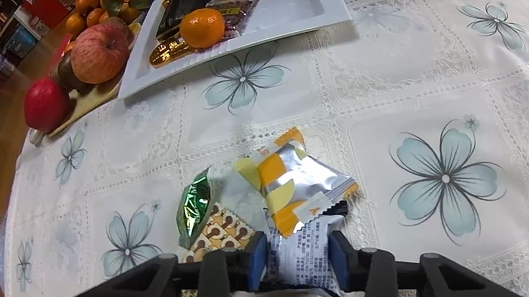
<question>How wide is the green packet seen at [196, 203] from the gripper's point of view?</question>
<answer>~2.1 cm.</answer>
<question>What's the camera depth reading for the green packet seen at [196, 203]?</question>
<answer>~18.2 cm.</answer>
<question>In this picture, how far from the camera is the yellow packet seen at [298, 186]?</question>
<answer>~16.7 cm.</answer>
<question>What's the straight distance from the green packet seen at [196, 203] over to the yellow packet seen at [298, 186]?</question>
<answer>~7.1 cm.</answer>
